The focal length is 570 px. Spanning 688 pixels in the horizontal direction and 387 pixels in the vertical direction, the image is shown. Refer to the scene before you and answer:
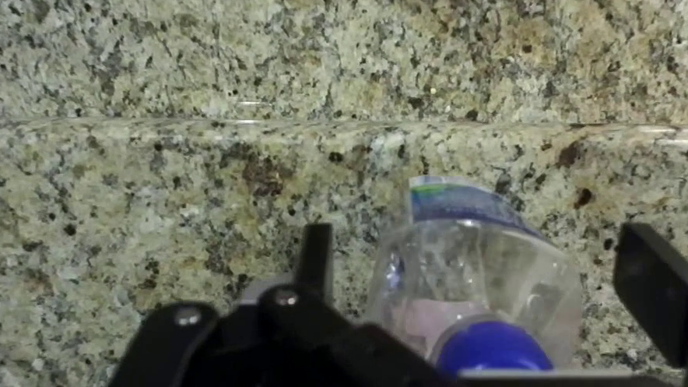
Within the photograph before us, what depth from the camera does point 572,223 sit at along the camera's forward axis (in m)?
0.290

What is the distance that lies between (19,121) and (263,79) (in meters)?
0.153

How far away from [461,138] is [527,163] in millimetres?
36

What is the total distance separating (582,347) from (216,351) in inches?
9.98

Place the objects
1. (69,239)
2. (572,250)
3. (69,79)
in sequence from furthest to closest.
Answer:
(69,79) > (69,239) > (572,250)

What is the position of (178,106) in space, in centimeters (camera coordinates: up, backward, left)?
(6.2, -41.5, 11.8)

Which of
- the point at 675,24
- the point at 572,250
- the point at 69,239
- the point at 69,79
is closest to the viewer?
the point at 572,250

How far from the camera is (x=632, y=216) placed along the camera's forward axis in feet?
0.940

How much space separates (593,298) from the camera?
29.7 cm

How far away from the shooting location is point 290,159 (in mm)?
298

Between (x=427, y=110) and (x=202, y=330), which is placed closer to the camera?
(x=202, y=330)

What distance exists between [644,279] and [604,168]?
0.151 m

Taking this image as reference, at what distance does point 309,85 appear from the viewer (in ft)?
1.324

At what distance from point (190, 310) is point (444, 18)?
1.056 feet

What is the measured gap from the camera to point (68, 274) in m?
0.326

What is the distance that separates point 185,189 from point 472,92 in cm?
20.4

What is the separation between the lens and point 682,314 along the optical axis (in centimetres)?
12.8

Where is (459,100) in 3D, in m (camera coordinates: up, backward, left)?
(0.065, -0.395, -0.081)

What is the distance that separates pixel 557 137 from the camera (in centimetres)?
28.4

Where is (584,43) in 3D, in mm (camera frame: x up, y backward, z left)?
(101, -379, -163)

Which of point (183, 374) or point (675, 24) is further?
point (675, 24)

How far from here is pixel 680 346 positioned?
5.10 inches

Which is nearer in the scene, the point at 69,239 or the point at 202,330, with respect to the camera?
the point at 202,330
